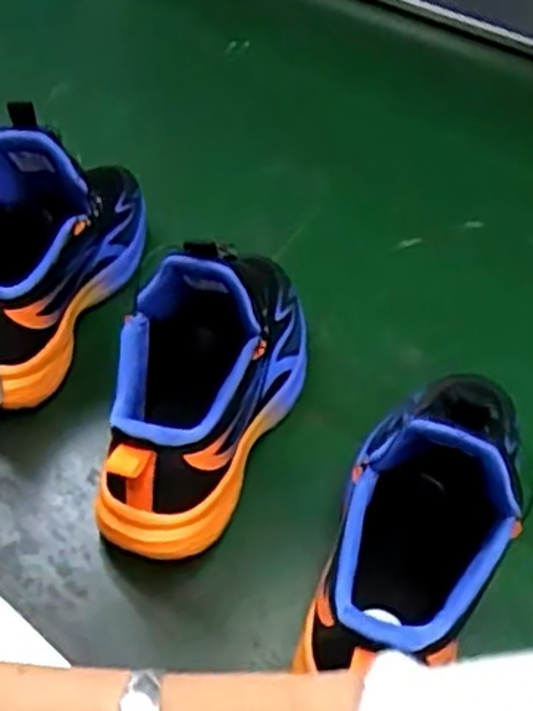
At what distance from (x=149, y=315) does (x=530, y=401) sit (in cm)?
30.0

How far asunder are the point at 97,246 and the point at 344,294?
20.8cm

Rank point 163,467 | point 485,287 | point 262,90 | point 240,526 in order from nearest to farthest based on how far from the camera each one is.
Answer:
point 163,467, point 240,526, point 485,287, point 262,90

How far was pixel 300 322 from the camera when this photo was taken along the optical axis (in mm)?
618

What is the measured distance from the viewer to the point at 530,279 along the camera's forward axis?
2.392 feet

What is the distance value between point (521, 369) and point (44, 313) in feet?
1.172

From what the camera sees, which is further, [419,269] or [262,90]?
[262,90]

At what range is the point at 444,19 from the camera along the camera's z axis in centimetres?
99.5

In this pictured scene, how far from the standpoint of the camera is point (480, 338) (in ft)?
2.269

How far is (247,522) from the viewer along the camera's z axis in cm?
53.1

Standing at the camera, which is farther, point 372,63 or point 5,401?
point 372,63

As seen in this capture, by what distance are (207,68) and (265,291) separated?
1.517ft

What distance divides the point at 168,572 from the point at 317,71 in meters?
0.658

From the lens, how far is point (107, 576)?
1.663ft

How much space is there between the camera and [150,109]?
971 millimetres

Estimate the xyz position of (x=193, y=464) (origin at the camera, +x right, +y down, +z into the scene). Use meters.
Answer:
(-0.041, 0.061, 0.473)

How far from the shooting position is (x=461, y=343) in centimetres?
69.0

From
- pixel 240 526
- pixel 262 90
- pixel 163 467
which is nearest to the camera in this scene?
pixel 163 467

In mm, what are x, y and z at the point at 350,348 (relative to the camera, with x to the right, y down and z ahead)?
(65, -4, 683)

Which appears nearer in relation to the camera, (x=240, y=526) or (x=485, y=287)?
(x=240, y=526)

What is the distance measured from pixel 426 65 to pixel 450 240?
31.1cm

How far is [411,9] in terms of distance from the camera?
3.259 feet

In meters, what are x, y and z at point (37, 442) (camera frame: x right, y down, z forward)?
(-0.162, 0.062, 0.594)
